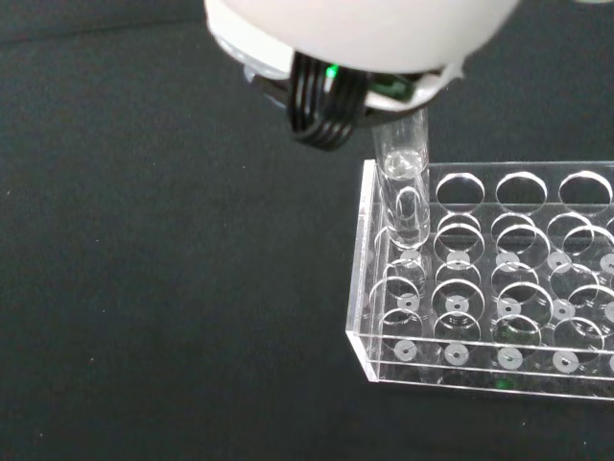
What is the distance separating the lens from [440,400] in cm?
27.3

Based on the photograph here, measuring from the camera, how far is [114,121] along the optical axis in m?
0.40

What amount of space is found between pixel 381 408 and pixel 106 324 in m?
0.16

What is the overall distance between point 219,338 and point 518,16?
0.27 metres

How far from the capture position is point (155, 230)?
1.156 ft

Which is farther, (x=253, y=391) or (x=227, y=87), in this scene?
(x=227, y=87)

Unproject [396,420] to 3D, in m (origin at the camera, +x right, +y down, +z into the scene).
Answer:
(0.040, 0.088, 0.274)

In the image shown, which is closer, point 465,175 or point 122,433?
point 465,175

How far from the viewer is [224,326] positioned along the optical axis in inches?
12.37

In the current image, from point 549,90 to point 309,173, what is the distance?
14.5 cm

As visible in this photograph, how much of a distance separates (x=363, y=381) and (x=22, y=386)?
187 millimetres

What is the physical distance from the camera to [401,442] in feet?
0.88

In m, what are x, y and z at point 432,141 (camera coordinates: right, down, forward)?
(0.071, -0.052, 0.340)

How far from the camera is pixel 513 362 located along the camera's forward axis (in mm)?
269

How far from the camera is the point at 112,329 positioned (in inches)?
12.90

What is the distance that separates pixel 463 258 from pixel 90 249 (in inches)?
8.62

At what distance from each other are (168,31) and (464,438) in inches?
13.34

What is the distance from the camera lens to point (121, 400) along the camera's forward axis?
30.7cm

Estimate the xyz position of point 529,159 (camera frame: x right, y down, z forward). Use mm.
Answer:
(119, -39, 321)

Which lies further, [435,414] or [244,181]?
[244,181]

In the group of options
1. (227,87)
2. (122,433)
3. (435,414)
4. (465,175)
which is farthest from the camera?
(227,87)

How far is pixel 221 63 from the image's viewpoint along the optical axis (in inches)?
15.93

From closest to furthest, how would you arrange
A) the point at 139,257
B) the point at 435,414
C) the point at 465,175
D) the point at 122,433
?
the point at 465,175 < the point at 435,414 < the point at 122,433 < the point at 139,257
